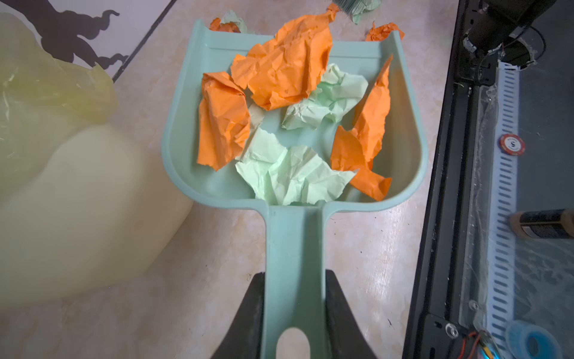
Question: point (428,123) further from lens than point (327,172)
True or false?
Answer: true

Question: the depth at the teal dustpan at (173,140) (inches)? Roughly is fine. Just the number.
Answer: 4

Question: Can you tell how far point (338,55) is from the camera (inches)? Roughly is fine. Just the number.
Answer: 6

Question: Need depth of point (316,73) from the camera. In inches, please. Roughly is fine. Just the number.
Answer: 5

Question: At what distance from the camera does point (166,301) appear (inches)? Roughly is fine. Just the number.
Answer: 13

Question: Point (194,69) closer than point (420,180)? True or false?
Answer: false

